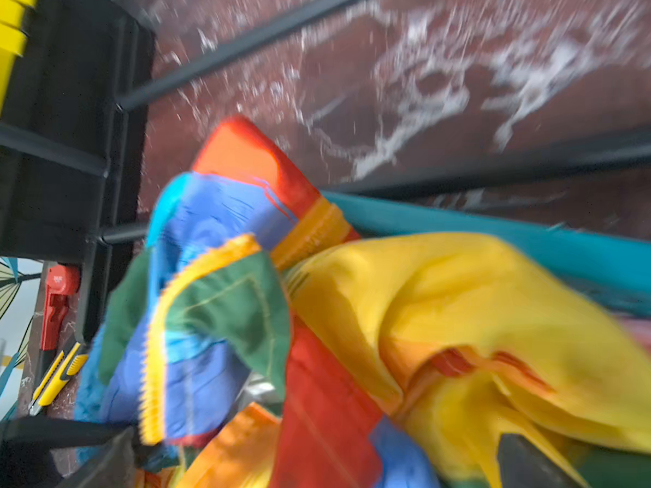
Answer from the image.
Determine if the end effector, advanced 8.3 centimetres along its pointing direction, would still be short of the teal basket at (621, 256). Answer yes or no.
No

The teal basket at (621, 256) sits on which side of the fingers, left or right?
Right

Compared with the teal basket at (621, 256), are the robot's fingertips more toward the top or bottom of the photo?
Bottom

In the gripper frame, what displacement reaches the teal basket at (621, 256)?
Right 9.5 centimetres / up 3.3 centimetres / forward 3.9 centimetres

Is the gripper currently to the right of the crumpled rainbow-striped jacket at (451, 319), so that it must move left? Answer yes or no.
No

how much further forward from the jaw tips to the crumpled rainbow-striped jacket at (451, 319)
3.0 centimetres

